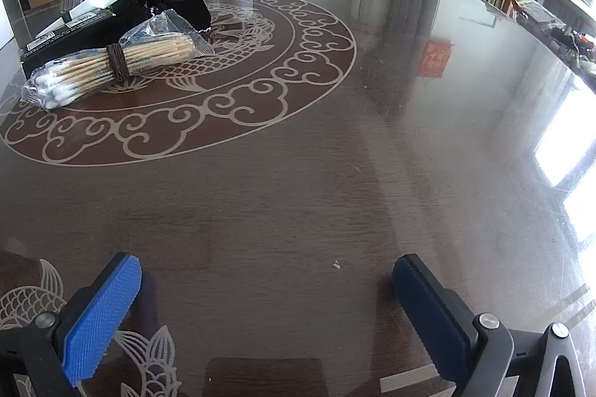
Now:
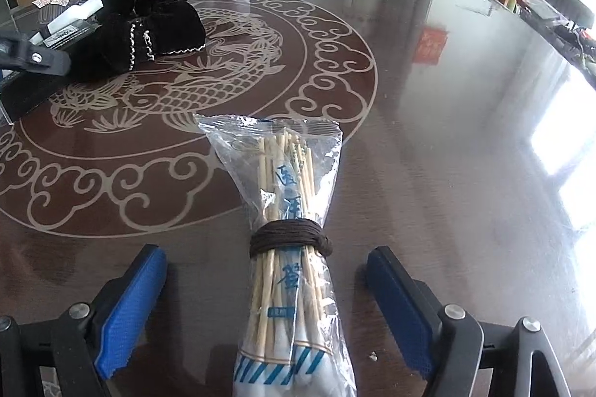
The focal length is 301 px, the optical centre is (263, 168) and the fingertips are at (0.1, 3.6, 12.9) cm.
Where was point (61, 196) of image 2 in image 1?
[73, 138]
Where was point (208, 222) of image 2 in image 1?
[197, 151]
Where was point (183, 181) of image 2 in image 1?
[179, 123]
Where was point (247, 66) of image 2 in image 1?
[241, 45]
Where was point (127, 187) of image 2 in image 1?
[132, 128]
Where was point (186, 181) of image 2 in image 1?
[181, 123]
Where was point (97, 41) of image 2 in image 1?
[113, 24]
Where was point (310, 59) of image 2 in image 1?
[297, 40]
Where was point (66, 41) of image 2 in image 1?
[85, 23]
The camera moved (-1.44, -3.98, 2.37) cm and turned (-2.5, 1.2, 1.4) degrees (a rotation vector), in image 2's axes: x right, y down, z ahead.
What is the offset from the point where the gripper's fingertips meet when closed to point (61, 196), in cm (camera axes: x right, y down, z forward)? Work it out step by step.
Match in image 1: (73, 138)
Lens distortion: too large to triangulate
Depth by eye ≈ 14.1 cm
Right of the camera ≈ -11.4 cm
Down from the camera ≈ 1.6 cm
Offset = (right, down, depth) - fingertips = (-11.4, 1.6, 14.1) - (0.1, 3.6, 12.9) = (-11.5, -2.0, 1.2) cm
Is that point where the fingertips would close? no
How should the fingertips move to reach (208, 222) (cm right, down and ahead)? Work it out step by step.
Match in image 1: (197, 151)
Lens distortion: small
Corrected for the turn = (197, 151) rotated by (2.5, -1.2, -1.4) degrees = (190, 139)
Parallax in y = 139 - 222 = -83 px
Pixels from centre = 139 - 168 = -29 px
Depth = (focal length · move down - pixels from centre · move ahead) / parallax = (301 · (-3.98) - (-29) · 2.37) / (-83) = (-1197.98 - (-68.73)) / (-83) = -1129.25 / (-83) = 13.6 cm
Right of the camera = (x - centre x) · depth / focal length = (208 - 263) · 13.6 / 301 = -2.5 cm
Down from the camera = (y - centre y) · depth / focal length = (222 - 168) · 13.6 / 301 = 2.4 cm
Offset = (right, down, depth) - fingertips = (-2.5, 2.4, 13.6) - (0.1, 3.6, 12.9) = (-2.6, -1.2, 0.7) cm
Is that point where the fingertips would close? maybe
